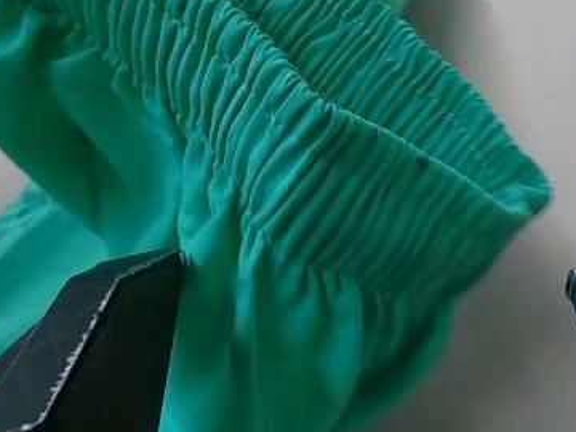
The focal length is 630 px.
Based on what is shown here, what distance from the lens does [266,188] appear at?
0.094 metres

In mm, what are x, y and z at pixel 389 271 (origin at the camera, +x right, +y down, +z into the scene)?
(16, 9, 101)

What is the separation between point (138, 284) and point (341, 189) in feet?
0.104

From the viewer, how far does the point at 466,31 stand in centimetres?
29.0

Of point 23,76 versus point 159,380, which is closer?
point 159,380

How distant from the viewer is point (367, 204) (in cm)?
9.4

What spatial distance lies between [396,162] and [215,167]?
0.098ft

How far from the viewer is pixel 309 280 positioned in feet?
0.326

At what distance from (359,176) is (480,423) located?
8.9 cm

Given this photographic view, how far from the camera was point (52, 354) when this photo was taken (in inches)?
2.58

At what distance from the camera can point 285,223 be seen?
9.4 cm

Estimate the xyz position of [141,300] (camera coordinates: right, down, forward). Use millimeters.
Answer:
(-18, 11, 81)

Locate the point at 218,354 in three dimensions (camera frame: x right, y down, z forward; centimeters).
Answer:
(-1.1, 2.2, 10.2)

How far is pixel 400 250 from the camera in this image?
0.099 meters

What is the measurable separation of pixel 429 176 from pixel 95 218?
75 millimetres

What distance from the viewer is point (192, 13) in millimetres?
101

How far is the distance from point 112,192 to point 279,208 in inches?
2.00

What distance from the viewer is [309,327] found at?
0.102 meters
